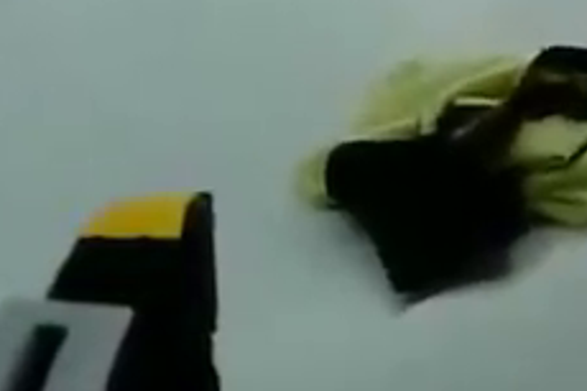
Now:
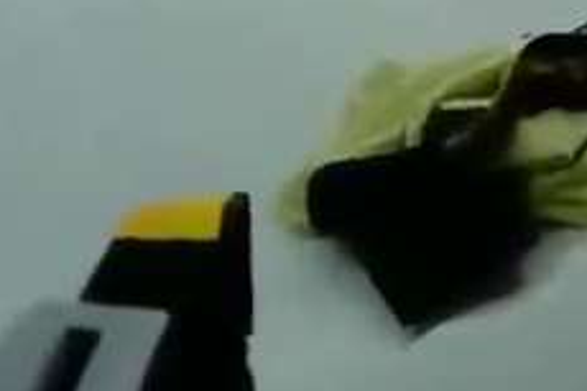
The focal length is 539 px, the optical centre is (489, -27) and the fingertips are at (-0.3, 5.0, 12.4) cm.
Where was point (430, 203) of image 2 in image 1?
[434, 188]
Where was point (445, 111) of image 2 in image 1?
[458, 106]
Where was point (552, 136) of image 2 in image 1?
[552, 139]
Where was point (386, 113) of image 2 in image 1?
[405, 103]
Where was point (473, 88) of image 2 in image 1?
[485, 88]
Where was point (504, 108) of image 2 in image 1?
[510, 109]
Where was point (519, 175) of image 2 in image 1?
[517, 171]
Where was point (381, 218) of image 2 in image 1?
[390, 196]
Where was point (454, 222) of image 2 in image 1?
[454, 206]
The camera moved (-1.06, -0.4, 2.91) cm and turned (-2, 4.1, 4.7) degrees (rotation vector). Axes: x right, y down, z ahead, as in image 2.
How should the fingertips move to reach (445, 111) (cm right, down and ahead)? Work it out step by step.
Same point in image 1: (458, 106)
Lens distortion: small
With the camera's turn undone = (458, 106) rotated by (2, -4.1, -4.7) degrees = (430, 91)
Disparity in y = 91 − 111 = -20 px
Pixels from centre = 91 − (-27) = 118 px
Depth = (focal length × move down − pixels from centre × move ahead) ÷ disparity = (539 × (-0.4) − 118 × 2.91) ÷ (-20) = (-215.6 − 343.38) ÷ (-20) = -558.98 ÷ (-20) = 27.9 cm
Right of the camera ≈ -2.3 cm
Down from the camera ≈ 7.3 cm
From the fingertips = (right, down, depth) − fingertips = (-2.3, 7.3, 27.9) − (-0.3, 5.0, 12.4) = (-2.0, 2.3, 15.5) cm
Between the fingers? no
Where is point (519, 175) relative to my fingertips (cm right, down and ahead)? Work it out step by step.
Same point in image 1: (517, 171)
Lens distortion: small
With the camera's turn undone = (517, 171) rotated by (2, -4.1, -4.7) degrees = (493, 148)
Disparity in y = 148 − 175 = -27 px
Pixels from centre = 148 − (-27) = 175 px
Depth = (focal length × move down − pixels from centre × move ahead) ÷ disparity = (539 × (-0.4) − 175 × 2.91) ÷ (-27) = (-215.6 − 509.25) ÷ (-27) = -724.85 ÷ (-27) = 26.8 cm
Right of the camera ≈ 1.6 cm
Down from the camera ≈ 10.6 cm
From the fingertips = (right, down, depth) − fingertips = (1.6, 10.6, 26.8) − (-0.3, 5.0, 12.4) = (1.9, 5.6, 14.4) cm
Between the fingers? no
